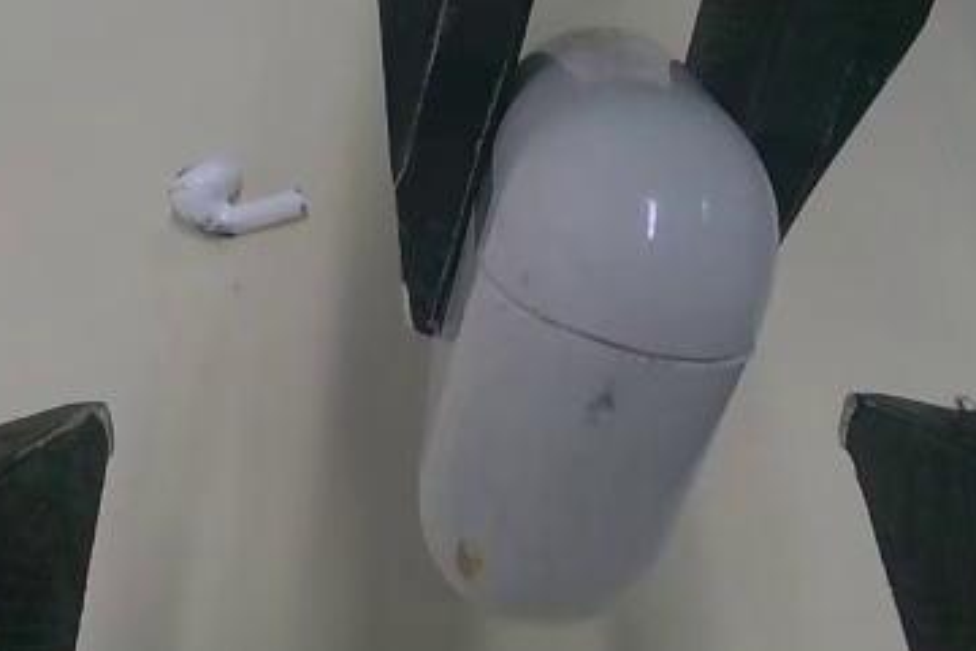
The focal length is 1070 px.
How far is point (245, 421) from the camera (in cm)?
21.2
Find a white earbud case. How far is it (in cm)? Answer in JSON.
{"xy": [595, 329], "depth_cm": 7.8}
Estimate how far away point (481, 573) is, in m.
0.091
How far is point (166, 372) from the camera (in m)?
0.220
